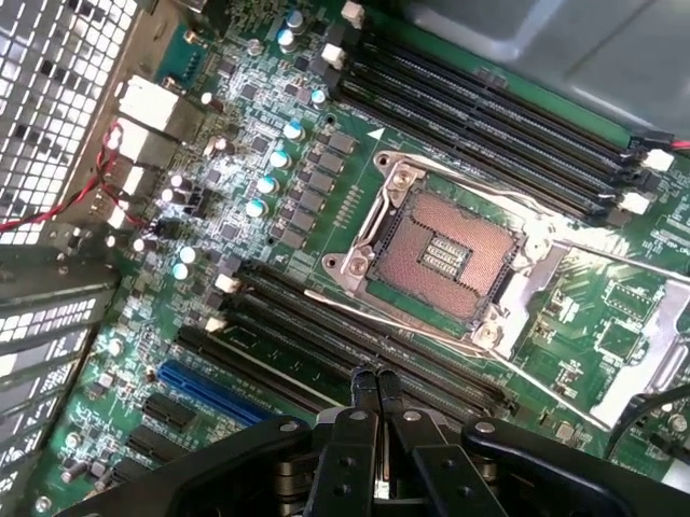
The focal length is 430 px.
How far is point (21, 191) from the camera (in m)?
0.164
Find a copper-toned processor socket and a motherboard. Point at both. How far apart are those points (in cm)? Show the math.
Copper-toned processor socket: at (447, 254), depth ≈ 20.3 cm
Motherboard: at (268, 214), depth ≈ 21.2 cm
Difference across the image ≈ 8.9 cm
Depth difference = 21.2 − 20.3 = 0.9 cm
Straight-line distance = √(difference across the image² + depth difference²) = √(8.9² + 0.9²) = 8.9 cm
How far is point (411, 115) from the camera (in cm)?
20.2
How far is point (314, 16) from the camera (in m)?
0.204
